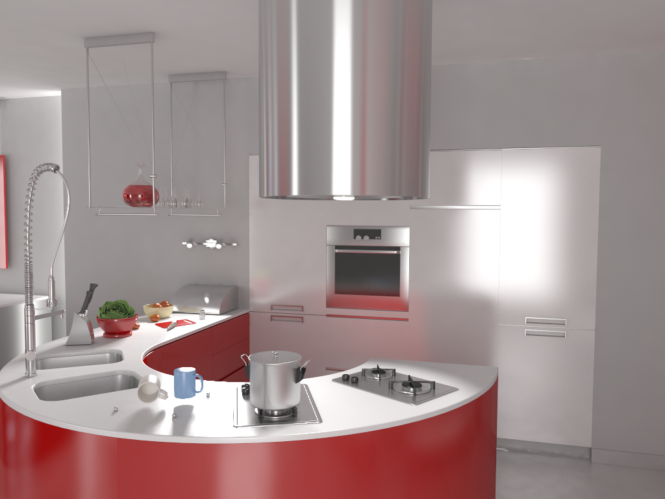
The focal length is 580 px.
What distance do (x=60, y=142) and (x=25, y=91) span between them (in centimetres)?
48

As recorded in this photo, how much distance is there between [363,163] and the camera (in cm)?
188

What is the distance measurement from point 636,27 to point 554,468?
2640 millimetres

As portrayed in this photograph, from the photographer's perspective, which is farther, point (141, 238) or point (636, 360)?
point (141, 238)

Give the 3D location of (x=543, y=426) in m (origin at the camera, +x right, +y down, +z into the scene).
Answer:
(1.40, 1.17, 3.81)

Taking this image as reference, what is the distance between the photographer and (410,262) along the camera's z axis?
3.99 meters

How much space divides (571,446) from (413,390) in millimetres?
2127

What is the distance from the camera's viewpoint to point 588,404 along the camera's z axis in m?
3.73

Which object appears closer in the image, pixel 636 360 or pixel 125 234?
pixel 636 360

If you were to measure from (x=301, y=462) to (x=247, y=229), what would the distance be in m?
2.64

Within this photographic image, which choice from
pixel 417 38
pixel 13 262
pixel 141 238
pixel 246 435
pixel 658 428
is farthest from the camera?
pixel 13 262

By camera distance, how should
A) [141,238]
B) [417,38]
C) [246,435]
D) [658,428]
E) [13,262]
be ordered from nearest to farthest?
[246,435]
[417,38]
[658,428]
[141,238]
[13,262]

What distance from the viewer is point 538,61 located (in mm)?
3701

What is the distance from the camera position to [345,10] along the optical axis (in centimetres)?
185

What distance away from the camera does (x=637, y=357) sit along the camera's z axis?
3.64m

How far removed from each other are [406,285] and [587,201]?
4.23ft

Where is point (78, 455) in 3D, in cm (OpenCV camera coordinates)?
(-85, 69, 193)

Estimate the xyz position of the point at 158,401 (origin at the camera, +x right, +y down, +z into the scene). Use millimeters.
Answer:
(-655, 574, 2172)

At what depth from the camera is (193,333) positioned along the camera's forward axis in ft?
11.7

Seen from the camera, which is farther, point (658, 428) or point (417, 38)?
point (658, 428)

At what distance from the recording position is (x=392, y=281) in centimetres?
403

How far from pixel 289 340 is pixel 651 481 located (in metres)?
2.48

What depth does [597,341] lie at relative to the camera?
12.1 feet
